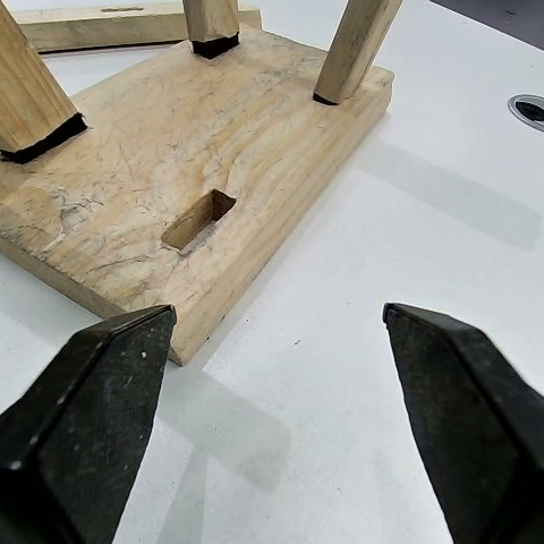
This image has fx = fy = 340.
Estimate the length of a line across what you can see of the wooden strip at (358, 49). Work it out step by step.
Real span ≈ 2.5 cm
Edges: (334, 39), (375, 57)
Apparent span = √((375 − 334)² + (57 − 39)²) = 45 px
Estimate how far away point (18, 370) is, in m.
0.130
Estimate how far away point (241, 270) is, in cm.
14.3
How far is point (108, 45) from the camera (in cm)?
27.2
